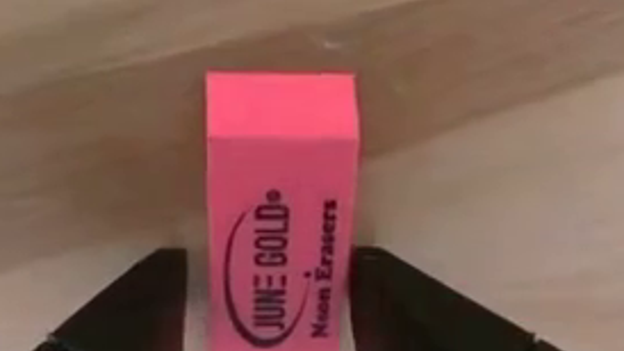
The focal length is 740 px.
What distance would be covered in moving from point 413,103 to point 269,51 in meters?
0.021

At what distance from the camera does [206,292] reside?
0.110 m

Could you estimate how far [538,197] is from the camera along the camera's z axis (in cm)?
11.0

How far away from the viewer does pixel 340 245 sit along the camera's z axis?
102 millimetres

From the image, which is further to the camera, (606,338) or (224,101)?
(606,338)

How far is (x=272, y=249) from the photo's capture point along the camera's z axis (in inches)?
3.98

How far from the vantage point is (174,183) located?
10.2cm

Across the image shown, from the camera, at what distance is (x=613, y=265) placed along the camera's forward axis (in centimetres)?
11.6

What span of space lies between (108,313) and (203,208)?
0.028 meters

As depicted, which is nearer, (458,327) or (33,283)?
(458,327)

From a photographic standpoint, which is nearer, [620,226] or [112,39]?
[112,39]

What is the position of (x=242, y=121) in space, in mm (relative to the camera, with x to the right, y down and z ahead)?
(-9, -7, 94)

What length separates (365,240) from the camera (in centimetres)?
11.0

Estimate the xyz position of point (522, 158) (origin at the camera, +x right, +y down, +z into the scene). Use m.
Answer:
(0.029, -0.002, 0.107)

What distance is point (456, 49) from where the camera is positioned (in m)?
0.100

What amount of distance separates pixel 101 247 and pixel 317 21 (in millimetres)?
44

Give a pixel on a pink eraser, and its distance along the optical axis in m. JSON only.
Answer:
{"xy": [278, 240], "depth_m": 0.101}
